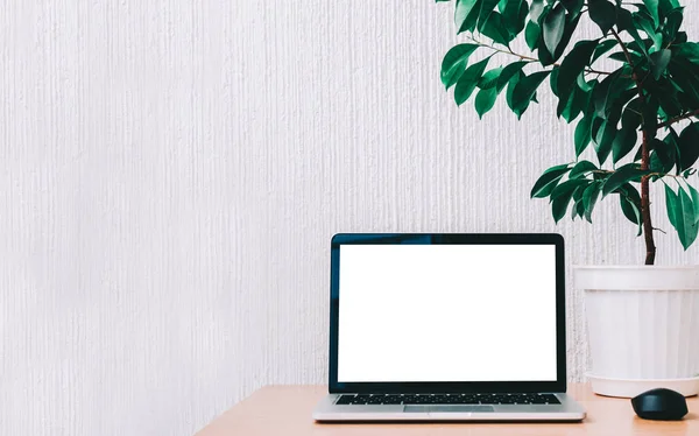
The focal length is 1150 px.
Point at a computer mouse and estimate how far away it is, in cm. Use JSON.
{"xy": [659, 405], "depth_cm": 135.1}
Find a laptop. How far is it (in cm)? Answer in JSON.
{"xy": [447, 329], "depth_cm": 154.1}
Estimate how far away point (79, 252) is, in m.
1.71
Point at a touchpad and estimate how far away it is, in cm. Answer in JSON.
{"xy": [447, 408], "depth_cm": 141.6}
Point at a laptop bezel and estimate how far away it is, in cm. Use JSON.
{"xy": [447, 385], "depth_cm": 151.6}
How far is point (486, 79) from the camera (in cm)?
154.8
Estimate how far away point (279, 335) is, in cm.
169.4
